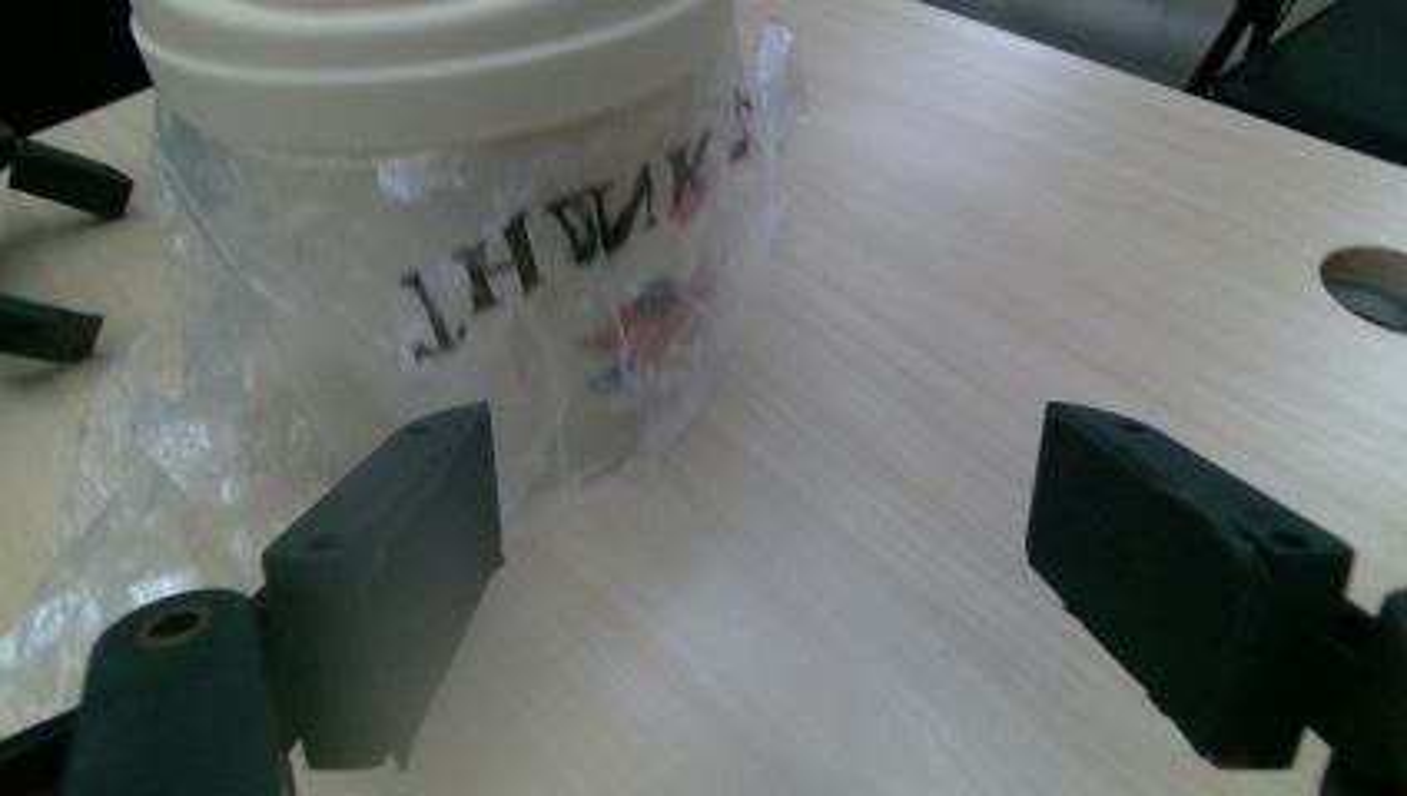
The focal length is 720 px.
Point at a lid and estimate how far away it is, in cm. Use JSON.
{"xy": [287, 74], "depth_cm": 12.8}
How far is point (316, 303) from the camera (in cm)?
16.9
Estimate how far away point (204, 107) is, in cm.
13.6
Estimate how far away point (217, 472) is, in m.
0.202
